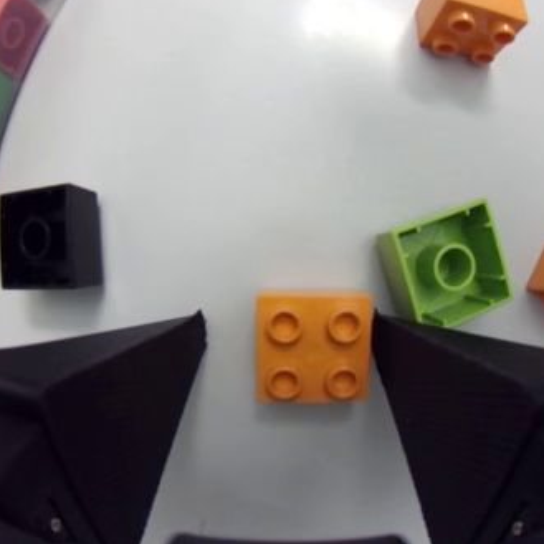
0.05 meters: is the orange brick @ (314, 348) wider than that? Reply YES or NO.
NO
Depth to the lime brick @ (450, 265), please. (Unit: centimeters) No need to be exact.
~10 centimeters
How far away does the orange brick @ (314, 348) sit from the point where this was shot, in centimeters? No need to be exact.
~10 centimeters
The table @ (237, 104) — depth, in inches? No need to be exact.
~5 inches
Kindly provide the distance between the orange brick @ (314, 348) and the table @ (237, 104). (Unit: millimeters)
~82 millimeters
